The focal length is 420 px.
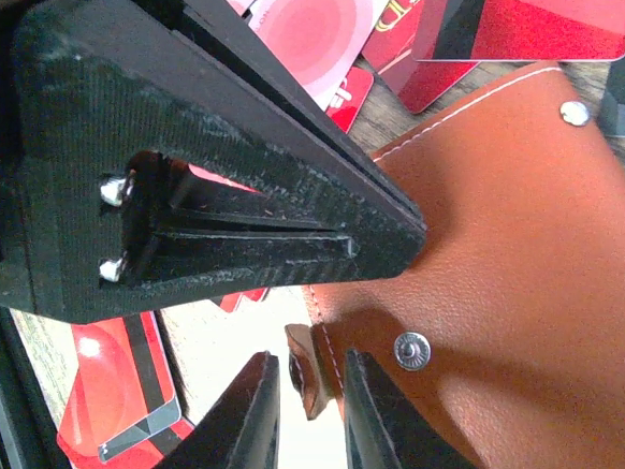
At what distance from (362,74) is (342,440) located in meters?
0.113

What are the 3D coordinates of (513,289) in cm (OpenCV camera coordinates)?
(4.4, 1.2, 9.3)

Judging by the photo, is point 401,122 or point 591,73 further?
point 401,122

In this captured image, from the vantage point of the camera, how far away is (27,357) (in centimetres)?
23.8

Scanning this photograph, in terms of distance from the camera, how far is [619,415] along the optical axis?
0.267 ft

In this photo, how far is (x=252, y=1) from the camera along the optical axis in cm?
16.4

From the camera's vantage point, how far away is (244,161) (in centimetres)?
6.8

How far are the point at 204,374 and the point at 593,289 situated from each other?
0.412 ft

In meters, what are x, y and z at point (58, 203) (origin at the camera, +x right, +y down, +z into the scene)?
(-0.040, -0.005, 0.065)

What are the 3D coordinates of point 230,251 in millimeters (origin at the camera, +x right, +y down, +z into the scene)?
(-18, 4, 93)

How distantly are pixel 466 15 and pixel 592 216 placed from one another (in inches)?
2.68

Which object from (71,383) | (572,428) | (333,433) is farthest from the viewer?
(71,383)

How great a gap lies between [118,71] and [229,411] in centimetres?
5.2

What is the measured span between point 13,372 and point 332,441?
0.692 ft

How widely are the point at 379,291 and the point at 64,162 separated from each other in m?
0.076

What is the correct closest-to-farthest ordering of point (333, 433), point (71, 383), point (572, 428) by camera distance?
1. point (572, 428)
2. point (333, 433)
3. point (71, 383)

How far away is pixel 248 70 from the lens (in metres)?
0.076

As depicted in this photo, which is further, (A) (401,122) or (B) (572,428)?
(A) (401,122)

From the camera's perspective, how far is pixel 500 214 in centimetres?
9.7

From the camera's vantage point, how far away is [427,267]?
103mm

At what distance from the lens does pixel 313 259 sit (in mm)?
92

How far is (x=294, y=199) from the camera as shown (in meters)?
0.076

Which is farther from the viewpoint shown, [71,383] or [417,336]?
[71,383]
